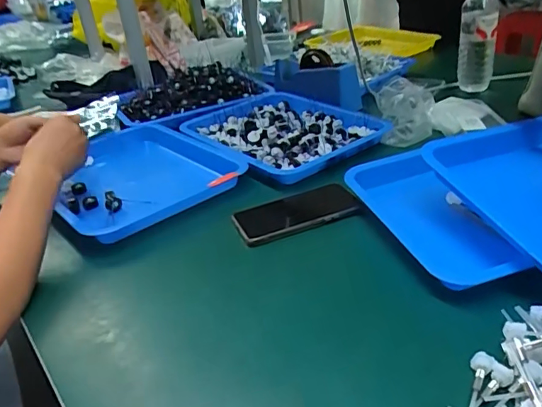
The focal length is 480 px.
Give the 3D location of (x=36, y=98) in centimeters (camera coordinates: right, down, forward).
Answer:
(-57.3, -25.6, 120.0)

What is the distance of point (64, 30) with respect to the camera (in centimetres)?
164.2

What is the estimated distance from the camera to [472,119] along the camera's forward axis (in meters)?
0.837

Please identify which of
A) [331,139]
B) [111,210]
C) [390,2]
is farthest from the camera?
[390,2]

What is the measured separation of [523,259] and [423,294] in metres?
0.107

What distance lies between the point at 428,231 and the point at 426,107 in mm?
298

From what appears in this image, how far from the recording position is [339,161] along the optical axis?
2.492 feet

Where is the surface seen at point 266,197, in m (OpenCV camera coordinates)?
(-0.006, -0.009, 0.690)

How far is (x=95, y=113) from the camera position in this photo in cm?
104.3

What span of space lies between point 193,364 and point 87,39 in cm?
130.9

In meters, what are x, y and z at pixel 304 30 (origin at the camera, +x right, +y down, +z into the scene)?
(0.109, -0.561, 1.550)

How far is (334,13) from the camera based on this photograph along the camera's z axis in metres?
2.131

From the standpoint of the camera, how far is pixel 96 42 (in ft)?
4.637

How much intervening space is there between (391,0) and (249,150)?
4.767ft

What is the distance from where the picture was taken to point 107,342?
0.483m

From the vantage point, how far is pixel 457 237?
0.599 m

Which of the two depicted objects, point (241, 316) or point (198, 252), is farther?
point (198, 252)

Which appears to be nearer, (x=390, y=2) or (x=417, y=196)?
(x=417, y=196)

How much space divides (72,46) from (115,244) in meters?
1.275

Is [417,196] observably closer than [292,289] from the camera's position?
No

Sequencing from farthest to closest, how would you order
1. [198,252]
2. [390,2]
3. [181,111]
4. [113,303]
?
[390,2] > [181,111] > [198,252] > [113,303]

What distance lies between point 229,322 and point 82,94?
81.8 centimetres

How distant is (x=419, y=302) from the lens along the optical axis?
1.631 feet
